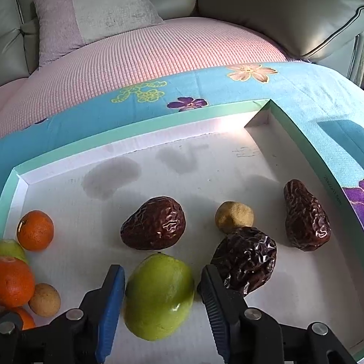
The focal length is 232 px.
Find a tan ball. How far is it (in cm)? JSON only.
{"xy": [234, 216], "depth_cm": 14.5}
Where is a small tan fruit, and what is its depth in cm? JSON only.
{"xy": [44, 299], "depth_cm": 14.1}
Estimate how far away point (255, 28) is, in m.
0.409
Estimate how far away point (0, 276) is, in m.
0.122
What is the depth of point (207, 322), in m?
0.134
